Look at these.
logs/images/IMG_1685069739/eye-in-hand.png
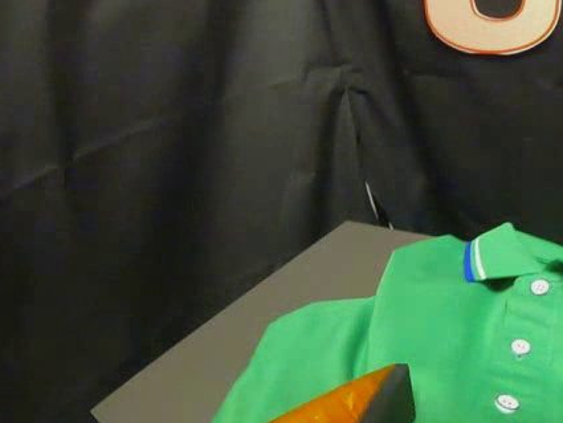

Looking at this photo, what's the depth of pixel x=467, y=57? 0.790 meters
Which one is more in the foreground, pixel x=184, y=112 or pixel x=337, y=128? pixel x=184, y=112
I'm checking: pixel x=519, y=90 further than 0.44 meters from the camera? yes
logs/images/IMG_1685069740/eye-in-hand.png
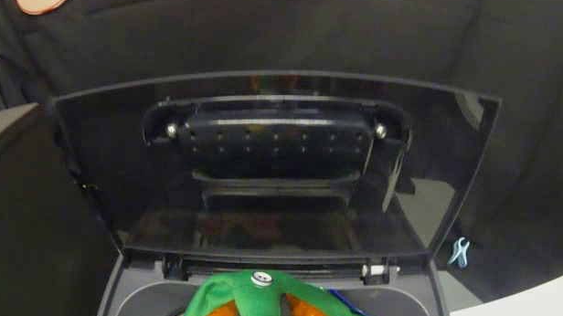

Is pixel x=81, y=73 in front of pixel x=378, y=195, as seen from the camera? no
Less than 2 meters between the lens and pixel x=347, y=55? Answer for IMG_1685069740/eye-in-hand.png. yes
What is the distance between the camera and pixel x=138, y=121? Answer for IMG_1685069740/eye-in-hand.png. 0.208 meters
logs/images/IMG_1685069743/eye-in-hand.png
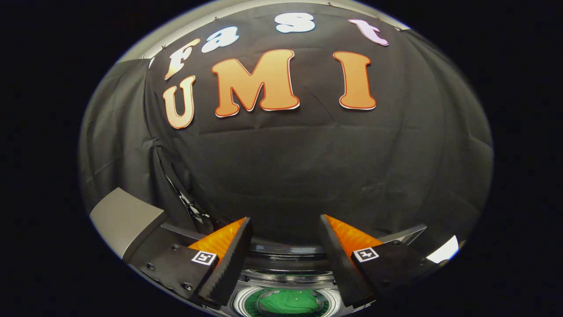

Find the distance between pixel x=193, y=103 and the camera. 0.587 meters
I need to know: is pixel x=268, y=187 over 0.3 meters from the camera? yes
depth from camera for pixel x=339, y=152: 0.580 meters
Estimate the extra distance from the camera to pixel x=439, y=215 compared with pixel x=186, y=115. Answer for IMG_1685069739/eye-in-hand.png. 0.214 meters
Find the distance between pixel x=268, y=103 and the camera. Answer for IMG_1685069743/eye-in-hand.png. 0.544 meters
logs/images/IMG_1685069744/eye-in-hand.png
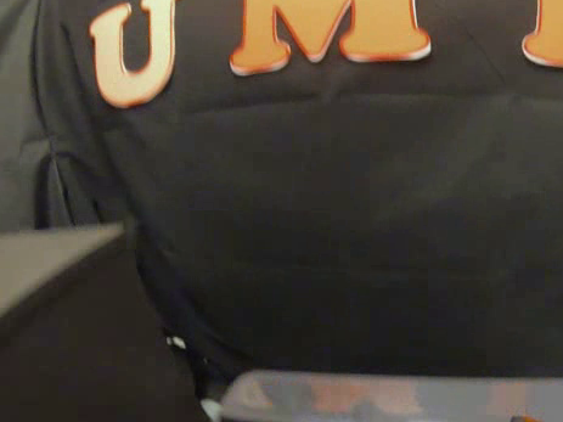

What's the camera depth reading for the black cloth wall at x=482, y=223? 0.677 meters
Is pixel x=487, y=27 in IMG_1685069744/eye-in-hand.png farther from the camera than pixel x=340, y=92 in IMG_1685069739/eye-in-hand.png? no
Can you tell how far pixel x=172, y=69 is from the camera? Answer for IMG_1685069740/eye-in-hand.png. 0.700 meters
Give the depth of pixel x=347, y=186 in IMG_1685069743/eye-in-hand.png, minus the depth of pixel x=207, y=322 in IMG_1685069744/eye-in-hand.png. -0.457 meters
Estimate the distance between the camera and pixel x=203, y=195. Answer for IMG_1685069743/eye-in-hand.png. 0.885 meters
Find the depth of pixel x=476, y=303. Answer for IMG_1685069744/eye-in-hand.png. 0.733 meters
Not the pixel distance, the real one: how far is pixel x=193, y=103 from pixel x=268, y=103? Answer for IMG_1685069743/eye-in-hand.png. 0.429 meters
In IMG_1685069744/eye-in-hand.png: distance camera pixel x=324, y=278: 0.865 meters
